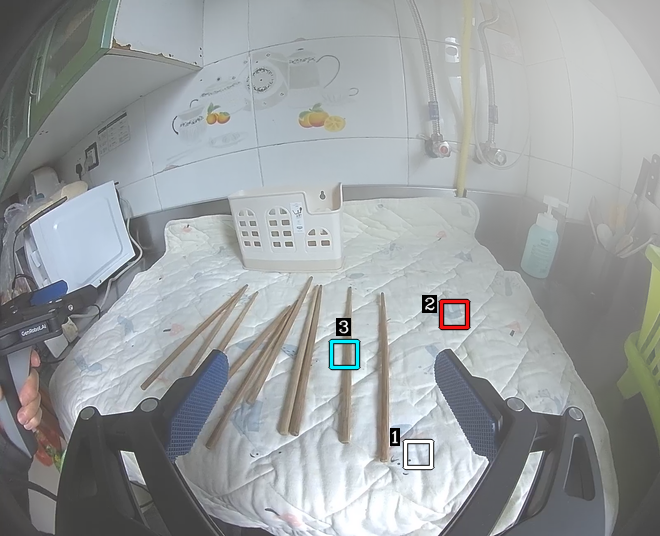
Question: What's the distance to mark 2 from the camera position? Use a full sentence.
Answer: The estimated depth of mark 2 from the camera is 31.2 centimeters.

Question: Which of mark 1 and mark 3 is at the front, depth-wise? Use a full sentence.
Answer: Of mark 1 and mark 3, the shallower in depth is mark 1.

